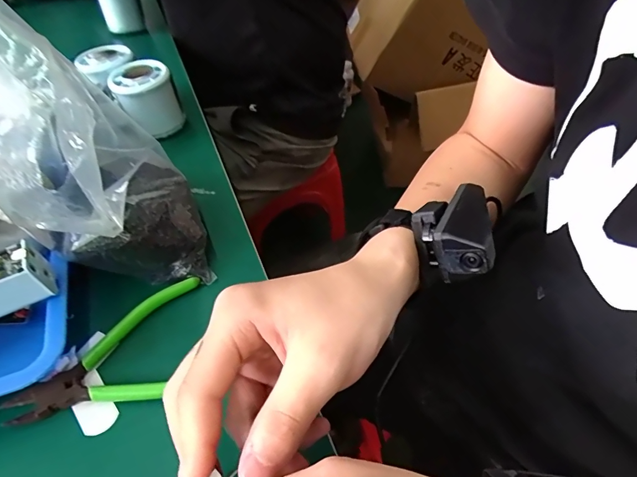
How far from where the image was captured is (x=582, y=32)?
0.217 m

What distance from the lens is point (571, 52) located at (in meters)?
0.230

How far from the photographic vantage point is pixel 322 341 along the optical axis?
166 millimetres

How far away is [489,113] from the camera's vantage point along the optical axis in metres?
0.321

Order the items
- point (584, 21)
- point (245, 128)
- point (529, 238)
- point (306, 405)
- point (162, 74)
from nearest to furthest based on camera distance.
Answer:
point (306, 405), point (584, 21), point (529, 238), point (162, 74), point (245, 128)

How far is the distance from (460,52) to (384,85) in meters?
0.236

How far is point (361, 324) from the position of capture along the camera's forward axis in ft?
0.575

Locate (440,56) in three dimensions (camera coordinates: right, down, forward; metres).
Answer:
(0.367, -0.548, 1.155)

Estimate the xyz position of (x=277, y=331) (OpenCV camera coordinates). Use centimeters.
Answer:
(-1.9, 4.2, 17.3)

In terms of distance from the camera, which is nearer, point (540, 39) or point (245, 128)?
point (540, 39)

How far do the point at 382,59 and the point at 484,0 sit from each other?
910mm

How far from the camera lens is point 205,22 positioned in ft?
1.665

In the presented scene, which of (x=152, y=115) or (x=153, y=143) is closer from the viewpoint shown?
(x=153, y=143)

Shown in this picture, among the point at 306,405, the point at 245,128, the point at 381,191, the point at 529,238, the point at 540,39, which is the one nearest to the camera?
the point at 306,405

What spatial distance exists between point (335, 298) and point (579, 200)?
0.154m

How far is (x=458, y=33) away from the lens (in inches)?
43.65

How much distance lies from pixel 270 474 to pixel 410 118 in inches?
46.82

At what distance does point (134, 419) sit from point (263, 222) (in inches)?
24.09

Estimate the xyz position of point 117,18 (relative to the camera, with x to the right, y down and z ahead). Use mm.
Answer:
(-344, -376, 657)

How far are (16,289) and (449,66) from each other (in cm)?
124.8

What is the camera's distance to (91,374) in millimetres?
236

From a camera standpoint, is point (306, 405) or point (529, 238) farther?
point (529, 238)

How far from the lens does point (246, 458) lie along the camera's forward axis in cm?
15.4
